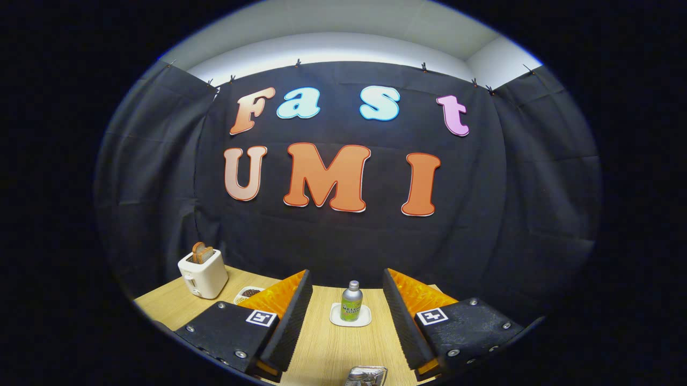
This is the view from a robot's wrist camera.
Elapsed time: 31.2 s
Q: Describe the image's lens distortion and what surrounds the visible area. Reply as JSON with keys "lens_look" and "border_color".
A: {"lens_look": "fisheye", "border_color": "black"}
Q: Which of these is closer to the viewer: the small tray seen at x=366, y=316 or point x=324, y=162?
A: the small tray seen at x=366, y=316
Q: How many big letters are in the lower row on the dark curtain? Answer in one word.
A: Three
Q: From the viewpoint of this shot, is point x=466, y=286 under 30 centimetres away? Answer yes or no.
A: no
Q: Find the distance between the small tray seen at x=366, y=316 and point x=324, y=162.
A: Somewhere around 72.7 centimetres.
Q: Quick check: how far is point x=393, y=171 from point x=231, y=144?
A: That's roughly 88.6 centimetres.
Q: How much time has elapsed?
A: 31.2 seconds
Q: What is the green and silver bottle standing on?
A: The bottle is standing on a small white dish on the wooden table.
